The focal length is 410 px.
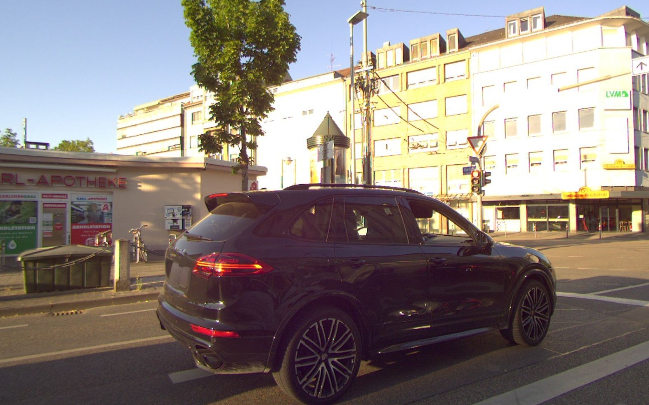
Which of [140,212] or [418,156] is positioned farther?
[418,156]

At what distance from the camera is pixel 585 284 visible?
854cm

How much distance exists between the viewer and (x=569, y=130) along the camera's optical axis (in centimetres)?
3413

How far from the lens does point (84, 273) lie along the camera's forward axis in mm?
8356

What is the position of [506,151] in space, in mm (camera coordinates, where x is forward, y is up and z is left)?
(36718, 4299, -16018)

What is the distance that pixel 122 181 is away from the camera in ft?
56.4

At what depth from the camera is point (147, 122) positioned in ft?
208

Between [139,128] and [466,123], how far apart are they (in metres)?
50.9

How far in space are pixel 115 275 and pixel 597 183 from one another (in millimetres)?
36028

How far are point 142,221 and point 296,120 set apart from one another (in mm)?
33237

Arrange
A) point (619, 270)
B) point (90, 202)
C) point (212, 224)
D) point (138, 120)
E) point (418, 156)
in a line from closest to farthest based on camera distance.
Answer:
point (212, 224) < point (619, 270) < point (90, 202) < point (418, 156) < point (138, 120)

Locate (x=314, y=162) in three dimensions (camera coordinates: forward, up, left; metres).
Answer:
(15.47, 1.48, 0.41)

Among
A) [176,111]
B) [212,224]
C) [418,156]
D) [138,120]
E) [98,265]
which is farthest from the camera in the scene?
[138,120]

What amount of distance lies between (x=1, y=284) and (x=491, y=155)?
36856mm

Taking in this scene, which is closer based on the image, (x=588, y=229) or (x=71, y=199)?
(x=71, y=199)

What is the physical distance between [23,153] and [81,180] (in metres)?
2.21

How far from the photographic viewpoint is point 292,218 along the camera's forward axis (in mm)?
3116

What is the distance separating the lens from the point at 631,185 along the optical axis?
109ft

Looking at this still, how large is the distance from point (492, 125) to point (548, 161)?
552 cm

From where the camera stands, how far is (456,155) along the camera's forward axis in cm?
3882

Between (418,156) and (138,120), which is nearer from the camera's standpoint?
(418,156)

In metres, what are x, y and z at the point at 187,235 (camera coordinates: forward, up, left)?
(3.37, -0.26, 1.15)

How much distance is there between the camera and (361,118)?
18305mm
